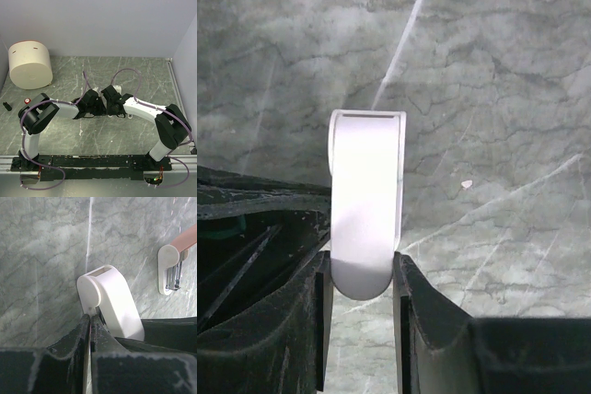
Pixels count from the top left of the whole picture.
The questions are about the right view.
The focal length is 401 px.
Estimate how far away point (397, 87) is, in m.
0.156
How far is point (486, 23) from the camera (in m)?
0.146
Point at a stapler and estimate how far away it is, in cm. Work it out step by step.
Position in the image: (366, 202)
Edges: (360, 300), (367, 111)
Size in pixels = sqrt((367 - 360)^2 + (300 - 111)^2) = 189 px
Real size ≈ 6.6 cm
Depth = focal length * real size / size in pixels = 401 * 6.6 / 189 = 14.0 cm
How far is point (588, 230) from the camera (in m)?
0.173
